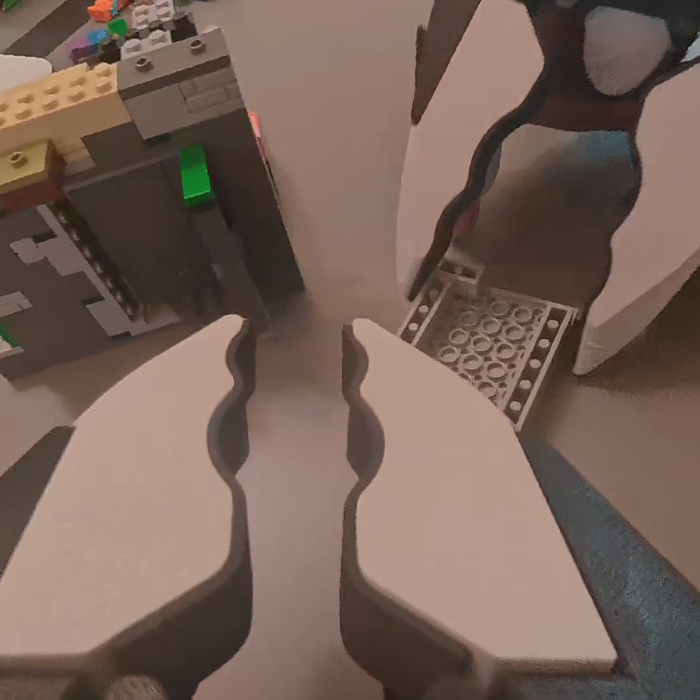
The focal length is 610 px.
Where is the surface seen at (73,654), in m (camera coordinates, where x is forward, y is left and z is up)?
(0.059, 0.029, -0.031)

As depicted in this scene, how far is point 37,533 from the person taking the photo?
0.07 metres

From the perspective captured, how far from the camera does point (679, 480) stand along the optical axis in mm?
177

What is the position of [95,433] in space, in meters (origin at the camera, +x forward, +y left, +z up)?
(0.089, 0.039, -0.013)

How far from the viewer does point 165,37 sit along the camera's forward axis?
181 millimetres

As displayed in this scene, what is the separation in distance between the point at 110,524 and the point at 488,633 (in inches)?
1.83

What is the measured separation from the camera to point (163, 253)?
0.706ft

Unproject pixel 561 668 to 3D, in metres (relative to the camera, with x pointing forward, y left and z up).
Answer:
(0.064, -0.021, -0.033)

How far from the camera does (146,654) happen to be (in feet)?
0.20

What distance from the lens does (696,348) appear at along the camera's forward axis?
200 millimetres

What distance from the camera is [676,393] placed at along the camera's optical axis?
7.55 inches

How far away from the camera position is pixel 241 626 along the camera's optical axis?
0.07m

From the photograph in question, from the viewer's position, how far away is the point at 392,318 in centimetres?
22.7
